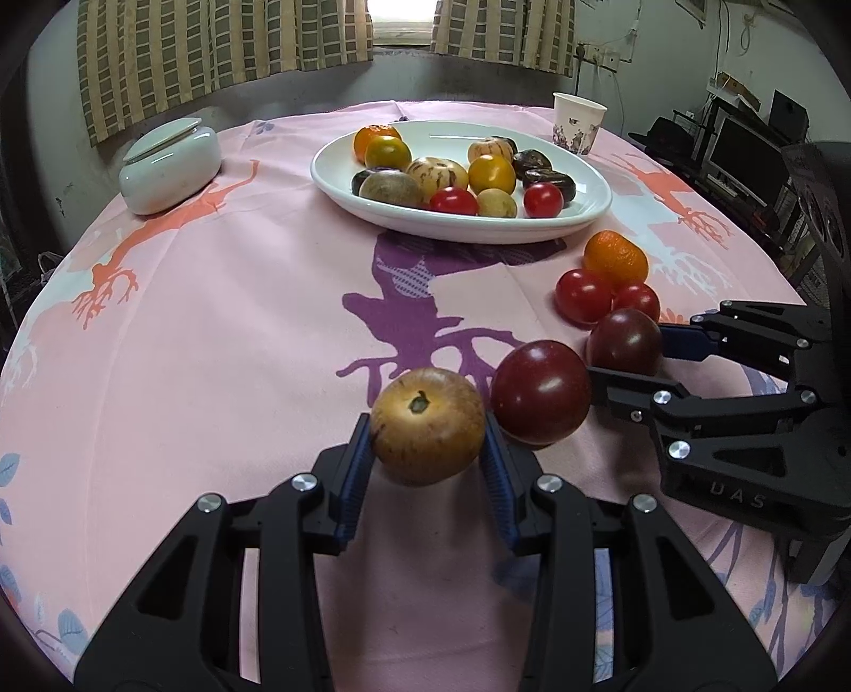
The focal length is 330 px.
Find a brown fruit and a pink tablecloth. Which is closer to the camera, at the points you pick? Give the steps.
Brown fruit: at (428, 426), depth ~ 9.9 cm
Pink tablecloth: at (213, 330), depth ~ 15.3 cm
Depths: 9.9 < 15.3
Closer to the camera: brown fruit
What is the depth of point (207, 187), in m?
0.284
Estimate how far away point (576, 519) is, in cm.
6.1
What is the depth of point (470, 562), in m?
0.094
